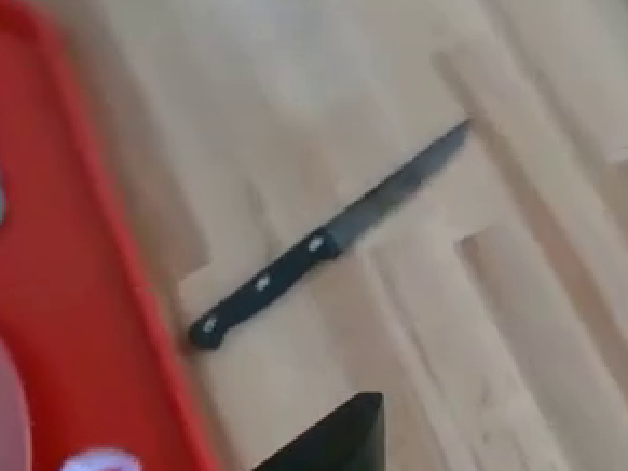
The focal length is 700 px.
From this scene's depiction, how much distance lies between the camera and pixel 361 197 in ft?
1.41

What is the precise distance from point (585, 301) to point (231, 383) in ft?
0.70

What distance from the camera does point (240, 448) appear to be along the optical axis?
0.42 m

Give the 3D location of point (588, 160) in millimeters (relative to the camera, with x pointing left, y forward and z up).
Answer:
(-159, 392, 44)

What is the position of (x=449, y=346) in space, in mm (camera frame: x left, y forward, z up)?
(-78, 391, -63)

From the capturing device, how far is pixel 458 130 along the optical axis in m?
0.42

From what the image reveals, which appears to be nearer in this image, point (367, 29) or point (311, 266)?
point (311, 266)

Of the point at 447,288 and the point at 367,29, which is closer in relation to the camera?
the point at 447,288

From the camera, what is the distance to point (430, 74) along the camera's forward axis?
43.8cm

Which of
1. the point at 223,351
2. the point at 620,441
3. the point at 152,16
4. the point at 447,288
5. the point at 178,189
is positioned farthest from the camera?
the point at 152,16

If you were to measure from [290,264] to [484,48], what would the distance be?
0.18 meters

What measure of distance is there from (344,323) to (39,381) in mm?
199

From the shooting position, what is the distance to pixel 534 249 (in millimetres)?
389

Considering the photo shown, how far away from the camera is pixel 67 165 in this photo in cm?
50.1

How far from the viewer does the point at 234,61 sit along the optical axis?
48.5cm

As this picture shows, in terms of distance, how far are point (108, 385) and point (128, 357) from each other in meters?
0.02

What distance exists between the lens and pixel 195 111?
485mm

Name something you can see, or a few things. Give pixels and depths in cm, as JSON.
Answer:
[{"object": "knife", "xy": [324, 240], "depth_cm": 42.2}]
